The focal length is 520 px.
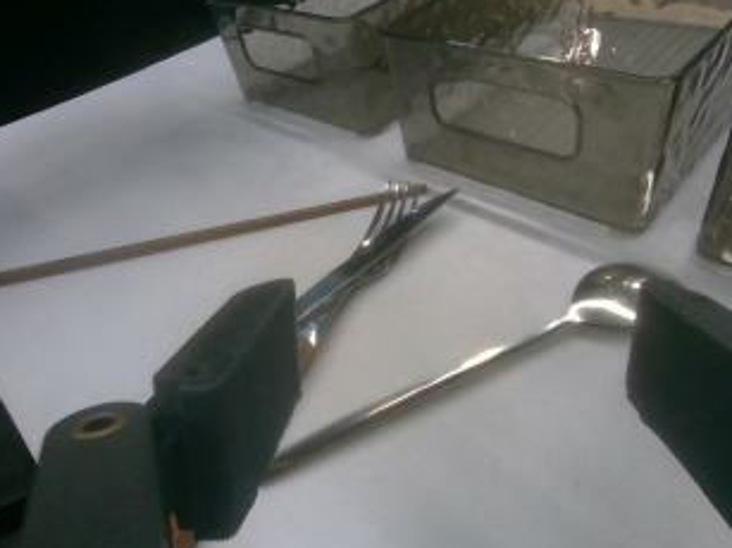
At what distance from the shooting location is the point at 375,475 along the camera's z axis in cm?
17.9

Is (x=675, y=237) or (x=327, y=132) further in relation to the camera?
(x=327, y=132)

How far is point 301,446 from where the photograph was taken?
191 millimetres

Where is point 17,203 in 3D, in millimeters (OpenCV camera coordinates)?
(-234, -48, 374)

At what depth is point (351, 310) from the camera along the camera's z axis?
0.237m

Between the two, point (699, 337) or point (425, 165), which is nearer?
point (699, 337)

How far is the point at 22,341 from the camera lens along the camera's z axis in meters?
0.270

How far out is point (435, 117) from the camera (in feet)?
0.912

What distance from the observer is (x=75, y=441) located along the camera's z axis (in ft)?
0.209

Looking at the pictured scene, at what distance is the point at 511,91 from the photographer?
0.254 meters

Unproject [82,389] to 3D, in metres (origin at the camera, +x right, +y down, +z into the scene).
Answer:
(-0.123, 0.051, 0.238)

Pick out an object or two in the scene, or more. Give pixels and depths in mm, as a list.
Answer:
- spoon (478,363): 201 mm

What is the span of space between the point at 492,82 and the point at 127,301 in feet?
0.690

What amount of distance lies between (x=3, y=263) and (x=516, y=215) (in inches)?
11.67

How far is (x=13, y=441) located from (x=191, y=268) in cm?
12.8

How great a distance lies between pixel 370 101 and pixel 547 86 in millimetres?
141

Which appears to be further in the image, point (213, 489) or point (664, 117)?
point (664, 117)

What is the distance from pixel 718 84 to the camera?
0.223m
